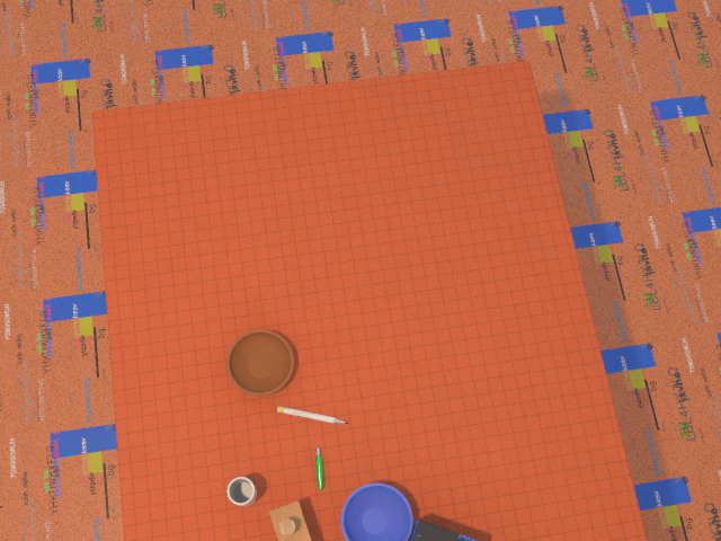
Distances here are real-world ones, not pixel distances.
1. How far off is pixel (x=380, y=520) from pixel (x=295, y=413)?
16.9 centimetres
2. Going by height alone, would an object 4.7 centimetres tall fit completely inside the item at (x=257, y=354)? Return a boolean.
false
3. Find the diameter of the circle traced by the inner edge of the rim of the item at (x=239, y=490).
2.8 centimetres
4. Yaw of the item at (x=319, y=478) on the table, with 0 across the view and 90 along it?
85°
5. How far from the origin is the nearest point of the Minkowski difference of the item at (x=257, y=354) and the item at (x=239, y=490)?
10.3 centimetres
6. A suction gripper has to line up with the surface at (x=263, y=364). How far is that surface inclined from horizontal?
0°
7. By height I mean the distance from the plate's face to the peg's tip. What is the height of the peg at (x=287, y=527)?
2.6 centimetres
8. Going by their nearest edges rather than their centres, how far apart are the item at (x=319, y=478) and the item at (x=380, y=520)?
4.0 centimetres
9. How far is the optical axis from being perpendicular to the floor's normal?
72°
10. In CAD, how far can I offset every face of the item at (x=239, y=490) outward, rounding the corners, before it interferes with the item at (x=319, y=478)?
7.5 centimetres
